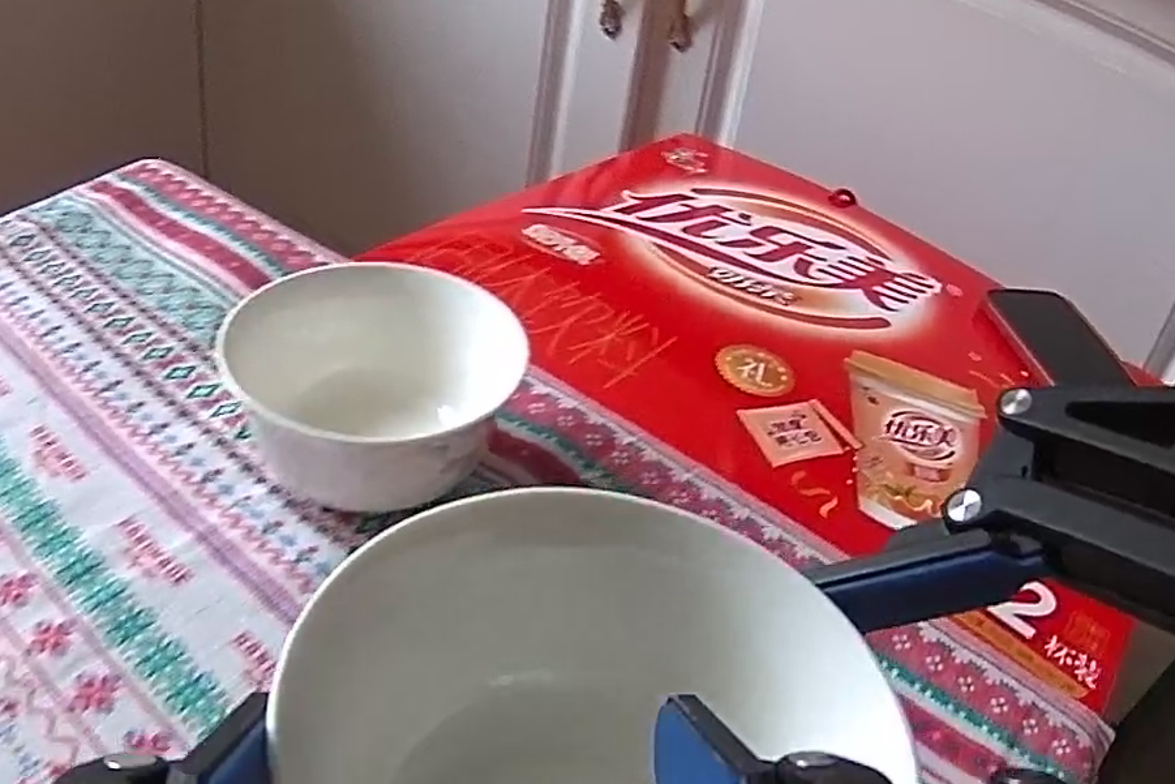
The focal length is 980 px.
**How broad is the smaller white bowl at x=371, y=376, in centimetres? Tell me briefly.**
It measures about 10.2 centimeters.

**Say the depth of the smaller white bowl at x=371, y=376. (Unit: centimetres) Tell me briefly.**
Depth: 38.6 centimeters.

